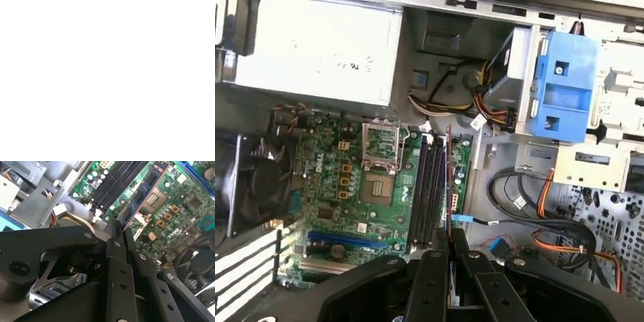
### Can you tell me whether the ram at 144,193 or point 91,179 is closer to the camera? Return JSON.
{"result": "ram at 144,193"}

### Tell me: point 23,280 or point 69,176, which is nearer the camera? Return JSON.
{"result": "point 23,280"}

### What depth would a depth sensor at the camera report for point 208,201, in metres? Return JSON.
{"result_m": 0.348}

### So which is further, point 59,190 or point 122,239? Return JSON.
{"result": "point 59,190"}

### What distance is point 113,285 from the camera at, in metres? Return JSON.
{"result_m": 0.079}

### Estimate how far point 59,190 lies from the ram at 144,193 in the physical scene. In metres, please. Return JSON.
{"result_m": 0.220}

